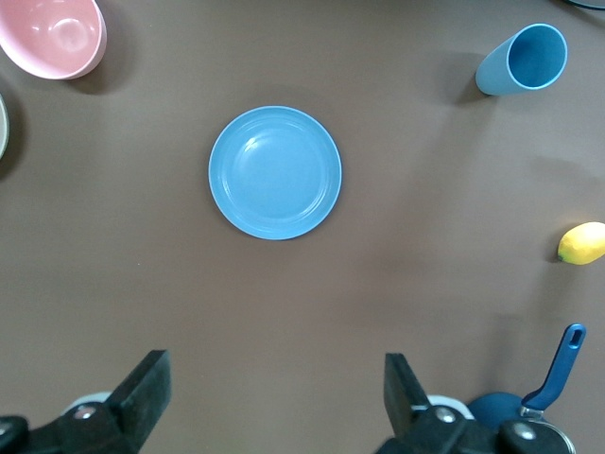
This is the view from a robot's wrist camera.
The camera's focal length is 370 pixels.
Q1. how far up or down should you move the gripper, in its own frame, to line up on the blue plate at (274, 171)? No need to be exact. Spell it out.
A1. Up: ten centimetres.

Q2. Do we move right or left to line up with the blue plate?
A2. Left.

